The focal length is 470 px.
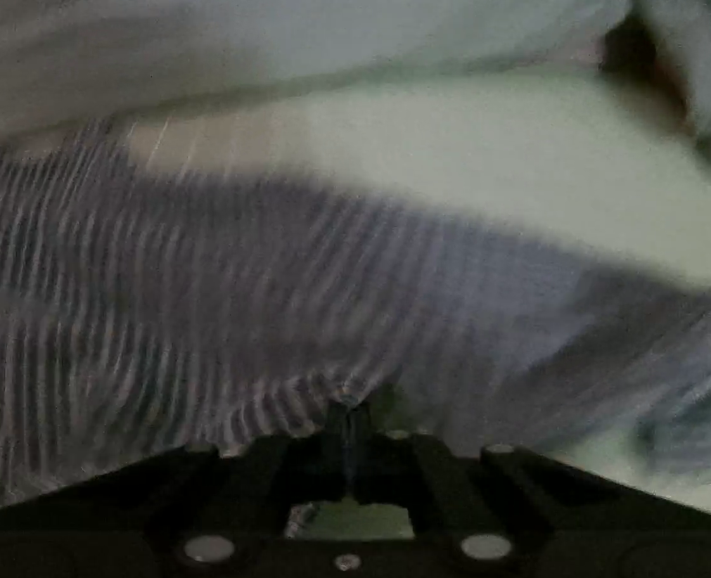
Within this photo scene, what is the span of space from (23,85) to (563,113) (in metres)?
0.565

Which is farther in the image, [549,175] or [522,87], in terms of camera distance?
[522,87]

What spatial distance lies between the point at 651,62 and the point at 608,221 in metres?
0.365

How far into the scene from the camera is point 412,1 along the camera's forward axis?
0.384m

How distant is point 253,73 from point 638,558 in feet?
1.543

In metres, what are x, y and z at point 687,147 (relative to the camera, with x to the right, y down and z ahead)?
(0.359, -0.154, 0.405)

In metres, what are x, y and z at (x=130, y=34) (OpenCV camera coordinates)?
(-0.206, -0.235, 0.357)

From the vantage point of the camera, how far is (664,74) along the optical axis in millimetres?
447

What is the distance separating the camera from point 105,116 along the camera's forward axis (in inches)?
16.84

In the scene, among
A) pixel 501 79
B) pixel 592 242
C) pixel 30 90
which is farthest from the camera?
pixel 501 79

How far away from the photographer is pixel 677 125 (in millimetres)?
436

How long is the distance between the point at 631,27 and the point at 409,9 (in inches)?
12.20

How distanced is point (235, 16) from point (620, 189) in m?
0.365

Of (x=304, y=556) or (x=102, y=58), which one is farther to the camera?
(x=102, y=58)

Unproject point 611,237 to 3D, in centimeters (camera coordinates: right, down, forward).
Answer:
(18.4, -3.7, 30.4)

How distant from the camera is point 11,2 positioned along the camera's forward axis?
11.67 inches

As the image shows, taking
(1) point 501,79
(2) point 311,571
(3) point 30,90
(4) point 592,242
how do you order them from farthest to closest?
(1) point 501,79
(3) point 30,90
(4) point 592,242
(2) point 311,571

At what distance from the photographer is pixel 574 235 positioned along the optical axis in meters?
0.306

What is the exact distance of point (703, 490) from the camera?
17.7cm

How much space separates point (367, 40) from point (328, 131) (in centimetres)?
11.0

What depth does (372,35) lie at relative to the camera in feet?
1.351

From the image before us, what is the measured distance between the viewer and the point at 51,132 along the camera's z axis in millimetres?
430
